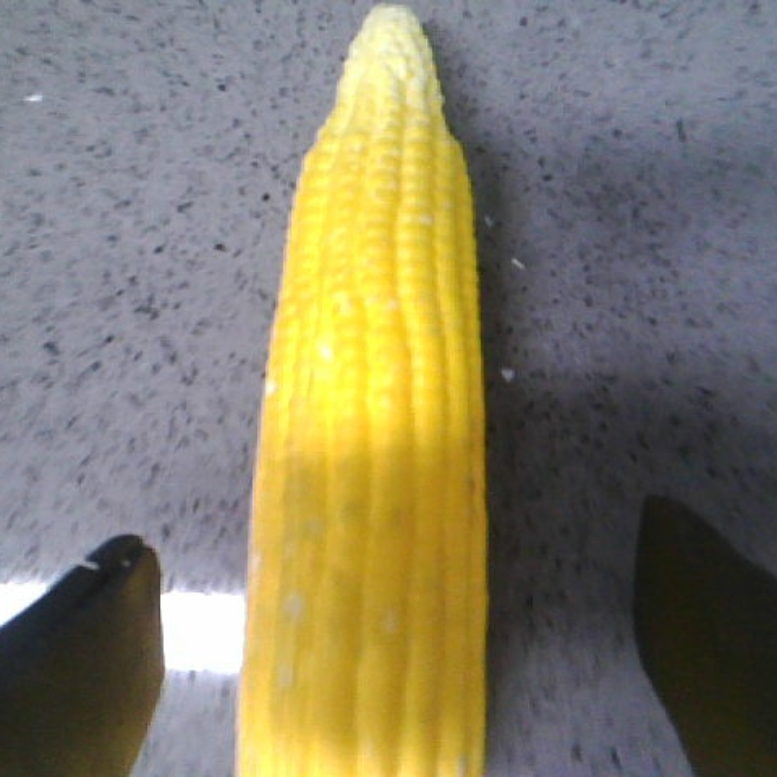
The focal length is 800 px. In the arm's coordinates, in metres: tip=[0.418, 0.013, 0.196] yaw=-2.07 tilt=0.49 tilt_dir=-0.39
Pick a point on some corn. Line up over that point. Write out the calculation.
Corn: at (366, 619)
Spot straight below the gripper: (418, 561)
Offset right in the image ≈ -0.010 m
Offset up in the image ≈ -0.011 m
Image right, in the arm's axes = (cos(yaw), sin(yaw)) = (cos(-2.07), sin(-2.07)) = (-0.479, -0.878)
Image up, in the arm's axes = (-sin(yaw), cos(yaw)) = (0.878, -0.479)
Move = offset right · image right + offset up · image up = -0.010 · (-0.479, -0.878) + (-0.011) · (0.878, -0.479) = (-0.005, 0.014) m
Goal = tip + move = (0.418, 0.013) + (-0.005, 0.014) = (0.413, 0.027) m
Length of the move = √((-0.005)² + 0.014²) = 0.015 m
Lined up to begin with (within 0.02 m)? 0.015 < 0.02, so yes
